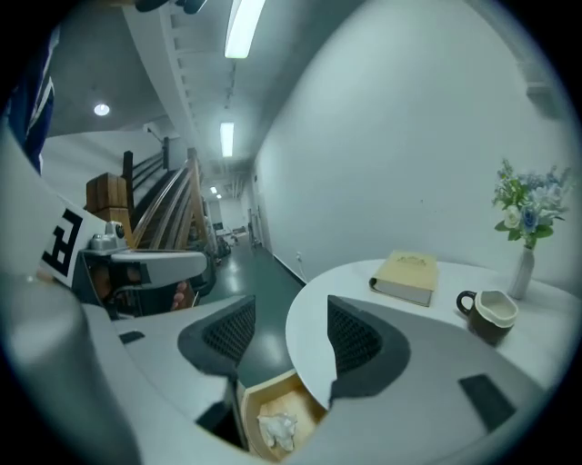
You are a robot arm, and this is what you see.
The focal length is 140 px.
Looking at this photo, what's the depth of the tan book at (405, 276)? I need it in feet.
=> 0.9ft
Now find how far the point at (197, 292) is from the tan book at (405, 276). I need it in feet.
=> 6.6ft
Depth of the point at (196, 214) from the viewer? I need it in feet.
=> 6.8ft
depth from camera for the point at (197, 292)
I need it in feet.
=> 4.8ft
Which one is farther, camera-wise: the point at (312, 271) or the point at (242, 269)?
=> The point at (242, 269)
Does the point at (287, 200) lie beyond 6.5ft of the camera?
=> No
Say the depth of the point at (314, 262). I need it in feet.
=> 4.2ft
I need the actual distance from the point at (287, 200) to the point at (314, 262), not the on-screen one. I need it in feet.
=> 2.6ft
